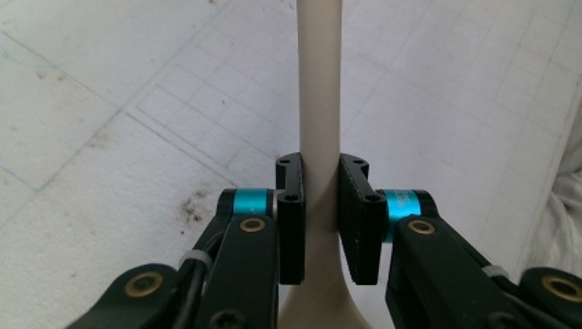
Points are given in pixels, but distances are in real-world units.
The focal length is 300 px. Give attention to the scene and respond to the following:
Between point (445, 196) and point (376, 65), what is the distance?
0.098 meters

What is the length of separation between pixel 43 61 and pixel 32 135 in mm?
55

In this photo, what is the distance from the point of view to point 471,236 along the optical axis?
167 mm

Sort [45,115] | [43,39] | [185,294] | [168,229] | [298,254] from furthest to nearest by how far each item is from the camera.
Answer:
1. [43,39]
2. [45,115]
3. [168,229]
4. [298,254]
5. [185,294]

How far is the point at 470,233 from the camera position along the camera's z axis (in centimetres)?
16.7

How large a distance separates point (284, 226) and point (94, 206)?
0.453 feet

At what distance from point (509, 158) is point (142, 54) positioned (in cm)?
24.9

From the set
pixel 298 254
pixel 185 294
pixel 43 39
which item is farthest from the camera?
pixel 43 39

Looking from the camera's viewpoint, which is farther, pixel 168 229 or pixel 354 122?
pixel 354 122

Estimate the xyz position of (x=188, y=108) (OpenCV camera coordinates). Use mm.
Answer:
(-65, -35, 187)

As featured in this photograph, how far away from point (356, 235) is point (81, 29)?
0.236m

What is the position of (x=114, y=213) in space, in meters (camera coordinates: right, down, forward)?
(-0.097, 0.027, 0.162)

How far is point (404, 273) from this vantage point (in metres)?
0.069

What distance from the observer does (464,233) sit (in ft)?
0.548

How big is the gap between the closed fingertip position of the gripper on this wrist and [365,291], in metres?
0.074

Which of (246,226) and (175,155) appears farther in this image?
(175,155)

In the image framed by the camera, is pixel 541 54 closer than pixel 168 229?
No

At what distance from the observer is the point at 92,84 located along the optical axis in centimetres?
19.1

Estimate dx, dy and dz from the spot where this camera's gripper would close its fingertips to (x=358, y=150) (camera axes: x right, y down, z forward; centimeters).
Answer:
(3.2, -1.6, 6.8)

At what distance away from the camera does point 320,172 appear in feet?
0.310

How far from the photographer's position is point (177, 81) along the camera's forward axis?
194 millimetres

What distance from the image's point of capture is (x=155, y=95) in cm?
19.0

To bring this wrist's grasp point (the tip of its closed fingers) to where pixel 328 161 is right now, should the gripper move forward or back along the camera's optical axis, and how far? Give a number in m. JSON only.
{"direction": "back", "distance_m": 0.021}

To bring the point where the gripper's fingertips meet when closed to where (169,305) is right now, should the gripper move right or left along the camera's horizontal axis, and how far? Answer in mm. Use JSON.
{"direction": "left", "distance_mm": 30}

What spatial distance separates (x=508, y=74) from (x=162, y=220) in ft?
0.808

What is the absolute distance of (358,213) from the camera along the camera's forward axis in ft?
0.255

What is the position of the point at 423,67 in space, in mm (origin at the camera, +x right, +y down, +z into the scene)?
(92, -67, 207)
